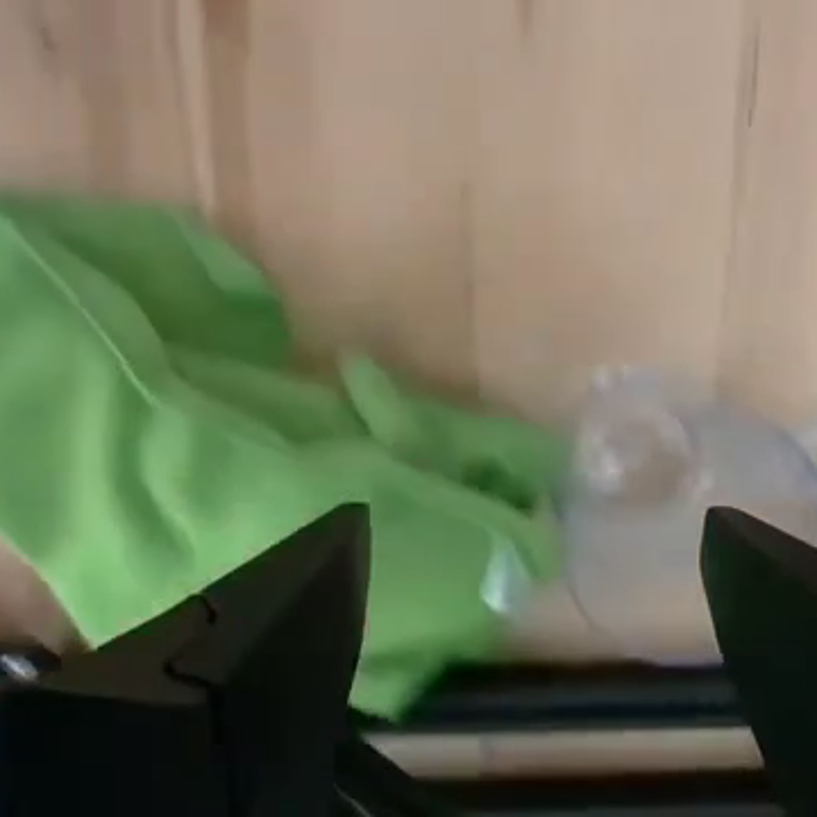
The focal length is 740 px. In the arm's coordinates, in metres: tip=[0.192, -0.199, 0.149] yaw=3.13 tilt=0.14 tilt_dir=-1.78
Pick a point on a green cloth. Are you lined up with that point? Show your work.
Green cloth: pixel (187, 432)
Going straight down, the gripper lands at: (501, 378)
Error right in the image ≈ -0.098 m
Error up in the image ≈ -0.010 m
Image right, in the arm's axes = (cos(yaw), sin(yaw)) = (cos(3.13), sin(3.13)) = (-1.000, 0.012)
Image up, in the arm's axes = (-sin(yaw), cos(yaw)) = (-0.012, -1.000)
Move = error right · image right + error up · image up = -0.098 · (-1.000, 0.012) + (-0.010) · (-0.012, -1.000) = (0.098, 0.009) m
Goal = tip + move = (0.192, -0.199) + (0.098, 0.009) = (0.290, -0.190) m
Distance to move = √(0.098² + 0.009²) = 0.098 m
Lined up (within 0.02 m)? 0.098 ≥ 0.02, so no
